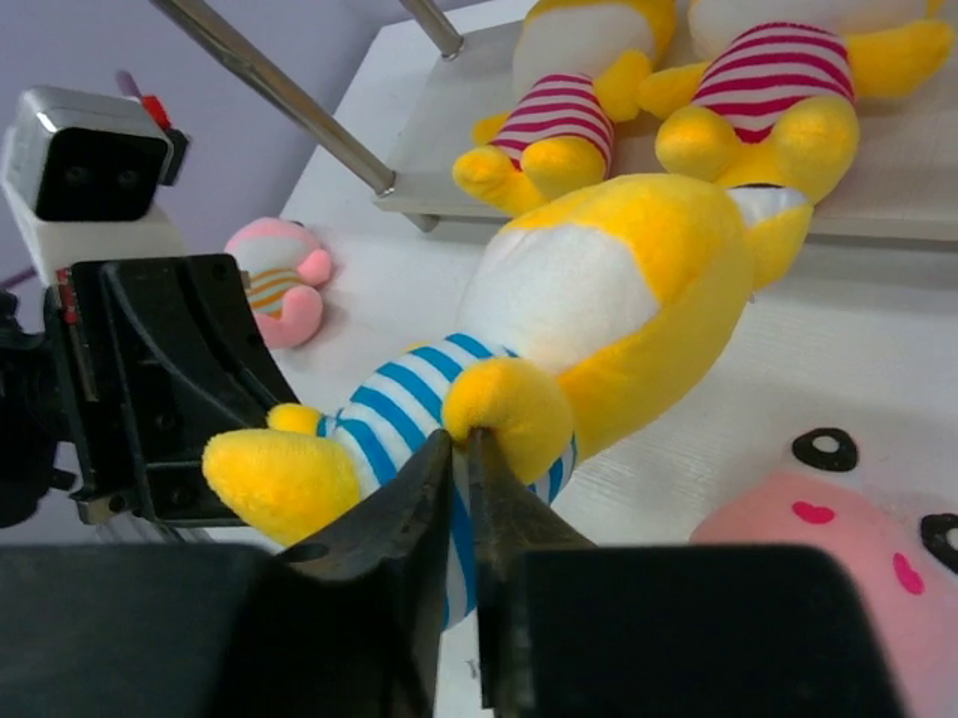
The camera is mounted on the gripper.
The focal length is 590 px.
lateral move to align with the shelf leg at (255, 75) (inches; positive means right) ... -6.5
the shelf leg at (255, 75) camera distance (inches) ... 17.4
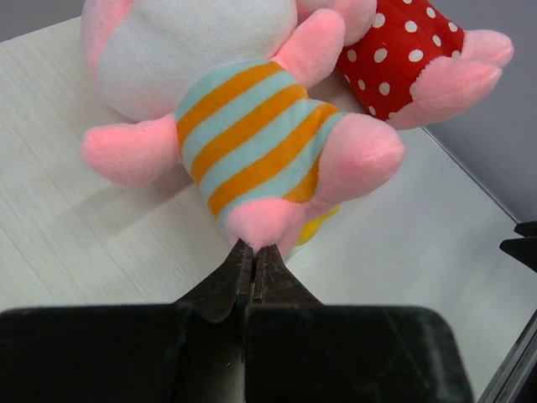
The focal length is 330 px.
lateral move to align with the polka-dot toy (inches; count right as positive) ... 3.5
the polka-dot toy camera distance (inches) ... 7.5
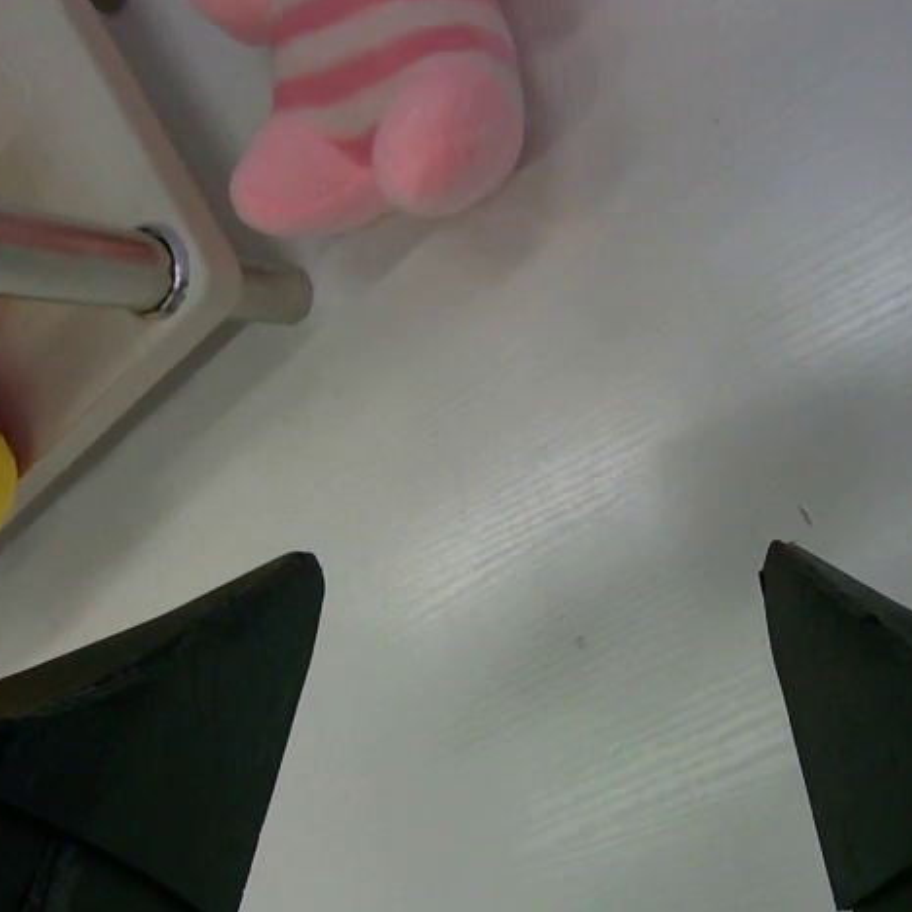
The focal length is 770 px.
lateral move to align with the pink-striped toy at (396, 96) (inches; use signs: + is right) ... -1.6
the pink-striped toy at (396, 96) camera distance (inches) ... 8.3
